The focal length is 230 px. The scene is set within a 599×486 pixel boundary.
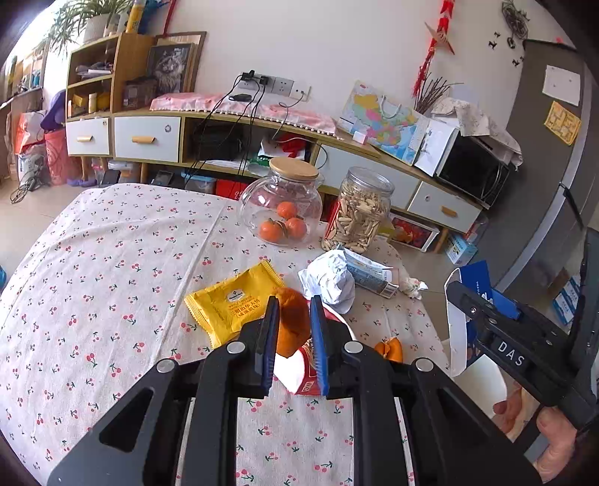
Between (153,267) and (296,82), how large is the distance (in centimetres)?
103.0

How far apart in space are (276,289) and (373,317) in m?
0.155

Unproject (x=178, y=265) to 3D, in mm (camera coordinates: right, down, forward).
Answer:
(-168, 27, 304)

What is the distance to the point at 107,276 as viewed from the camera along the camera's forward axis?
24.8cm

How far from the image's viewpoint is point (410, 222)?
3.555 ft

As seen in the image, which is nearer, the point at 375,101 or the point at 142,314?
the point at 142,314

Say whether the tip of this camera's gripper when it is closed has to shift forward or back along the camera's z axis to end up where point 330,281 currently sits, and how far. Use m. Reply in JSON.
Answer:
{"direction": "forward", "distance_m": 0.159}

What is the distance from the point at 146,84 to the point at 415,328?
4.421ft

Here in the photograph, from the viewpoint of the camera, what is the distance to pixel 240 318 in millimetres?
262

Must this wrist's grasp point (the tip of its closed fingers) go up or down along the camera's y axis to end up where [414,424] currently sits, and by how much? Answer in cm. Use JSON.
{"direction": "down", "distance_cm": 2.0}

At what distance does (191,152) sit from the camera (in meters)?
0.859

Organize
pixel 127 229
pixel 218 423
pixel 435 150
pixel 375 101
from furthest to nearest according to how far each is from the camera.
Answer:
1. pixel 375 101
2. pixel 435 150
3. pixel 127 229
4. pixel 218 423

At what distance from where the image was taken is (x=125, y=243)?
301 mm

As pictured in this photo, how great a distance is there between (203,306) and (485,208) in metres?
1.553

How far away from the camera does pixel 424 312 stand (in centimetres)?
37.0

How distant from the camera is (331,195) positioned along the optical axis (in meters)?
1.008

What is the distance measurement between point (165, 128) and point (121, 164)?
32.4 cm

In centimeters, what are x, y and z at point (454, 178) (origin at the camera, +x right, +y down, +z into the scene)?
(72.3, -31.3, 83.2)

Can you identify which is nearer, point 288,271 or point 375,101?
point 288,271

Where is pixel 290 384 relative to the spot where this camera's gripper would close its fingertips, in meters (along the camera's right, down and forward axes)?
(-0.005, 0.104, 0.074)

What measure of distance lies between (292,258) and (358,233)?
0.406ft

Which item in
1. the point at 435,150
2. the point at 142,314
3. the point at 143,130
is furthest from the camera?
the point at 435,150

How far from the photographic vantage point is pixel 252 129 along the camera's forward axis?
913 millimetres

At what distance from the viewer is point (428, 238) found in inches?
44.64

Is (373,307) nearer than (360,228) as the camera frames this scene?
Yes

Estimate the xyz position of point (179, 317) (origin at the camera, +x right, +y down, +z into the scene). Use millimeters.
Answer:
(-139, 85, 245)

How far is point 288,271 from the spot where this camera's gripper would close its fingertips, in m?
0.230
